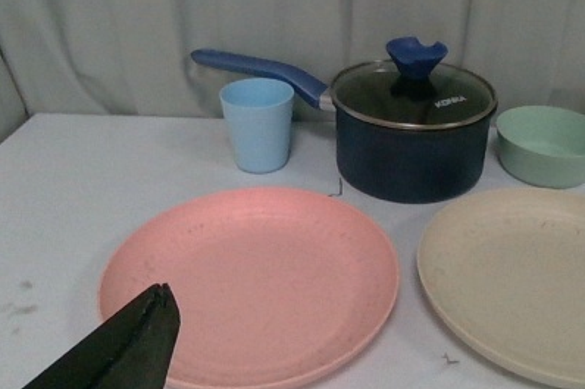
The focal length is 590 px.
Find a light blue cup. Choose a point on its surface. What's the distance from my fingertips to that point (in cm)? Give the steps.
Where the fingertips would meet: pixel (400, 291), depth ≈ 10.2 cm
Light blue cup: pixel (256, 103), depth ≈ 63.6 cm
Forward = object depth − fingertip depth = 63.6 − 10.2 = 53.4 cm
Right of the fingertips ≈ -10.9 cm
Down from the fingertips ≈ -9.1 cm
Distance = √(forward² + right² + down²) = √(53.4² + (-10.9)² + (-9.1)²) = 55.3 cm
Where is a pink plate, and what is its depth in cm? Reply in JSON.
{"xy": [282, 276], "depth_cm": 48.3}
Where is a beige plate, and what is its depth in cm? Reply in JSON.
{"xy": [547, 279], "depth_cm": 47.6}
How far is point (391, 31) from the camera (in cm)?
64.2
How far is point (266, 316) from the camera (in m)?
0.446
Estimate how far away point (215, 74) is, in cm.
68.8
